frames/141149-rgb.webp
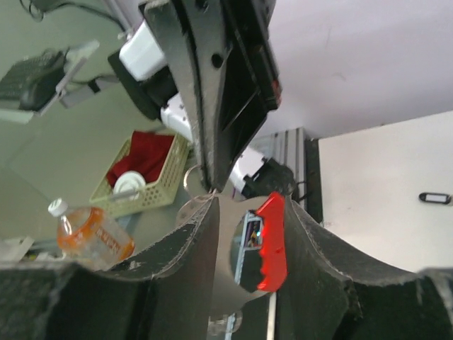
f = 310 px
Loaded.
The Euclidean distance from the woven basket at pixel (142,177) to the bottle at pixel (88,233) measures 24.8 cm.
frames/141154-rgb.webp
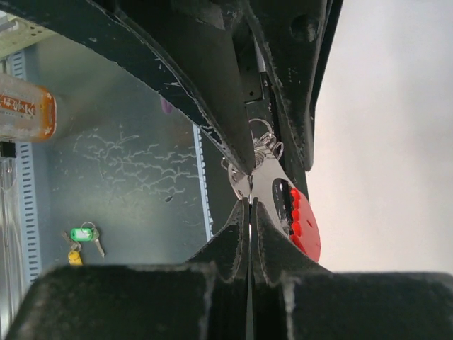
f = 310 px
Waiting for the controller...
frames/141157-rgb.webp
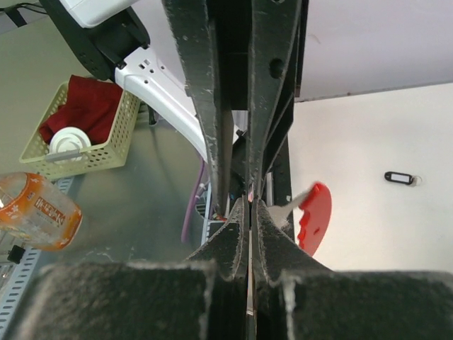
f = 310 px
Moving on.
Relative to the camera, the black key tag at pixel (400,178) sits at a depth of 52.0 cm.
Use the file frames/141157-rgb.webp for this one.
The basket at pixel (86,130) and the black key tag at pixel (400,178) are 69.7 cm apart.
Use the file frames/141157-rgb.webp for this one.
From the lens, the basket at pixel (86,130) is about 76.0 cm away.
